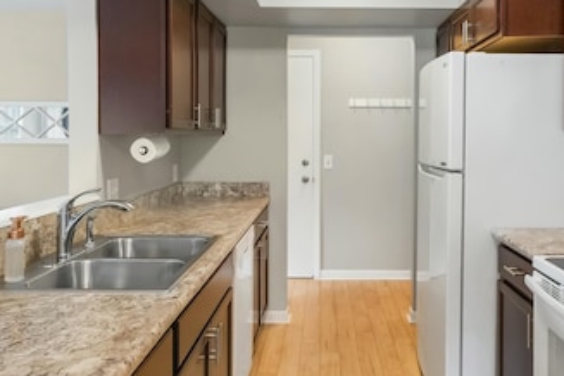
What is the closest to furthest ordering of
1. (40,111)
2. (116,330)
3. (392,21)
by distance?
1. (116,330)
2. (392,21)
3. (40,111)

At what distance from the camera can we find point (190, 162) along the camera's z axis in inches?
155

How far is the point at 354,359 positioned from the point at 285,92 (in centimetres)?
182

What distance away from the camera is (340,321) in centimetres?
408

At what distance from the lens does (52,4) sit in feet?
15.8

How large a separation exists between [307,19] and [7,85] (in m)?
2.96

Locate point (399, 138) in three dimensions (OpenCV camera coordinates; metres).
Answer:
(1.11, -0.46, 5.23)

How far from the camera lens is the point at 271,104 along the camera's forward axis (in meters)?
3.90

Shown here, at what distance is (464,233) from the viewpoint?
8.08 feet

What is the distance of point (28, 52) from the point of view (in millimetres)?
5109

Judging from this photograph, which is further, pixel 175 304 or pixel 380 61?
pixel 380 61

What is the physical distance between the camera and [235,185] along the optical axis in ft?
12.9

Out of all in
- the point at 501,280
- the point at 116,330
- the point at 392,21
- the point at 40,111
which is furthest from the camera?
the point at 40,111

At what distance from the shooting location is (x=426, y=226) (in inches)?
115

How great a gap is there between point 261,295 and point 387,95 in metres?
2.45

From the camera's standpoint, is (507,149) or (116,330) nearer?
(116,330)

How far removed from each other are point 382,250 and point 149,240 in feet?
10.9

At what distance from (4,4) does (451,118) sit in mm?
4032

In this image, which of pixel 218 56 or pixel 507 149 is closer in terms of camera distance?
pixel 507 149

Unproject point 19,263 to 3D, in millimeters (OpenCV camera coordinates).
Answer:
(-784, 227, 1748)

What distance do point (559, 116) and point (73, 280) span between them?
6.87ft

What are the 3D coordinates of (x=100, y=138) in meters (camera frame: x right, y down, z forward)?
(-0.81, -0.22, 2.59)

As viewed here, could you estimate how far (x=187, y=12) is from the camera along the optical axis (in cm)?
286
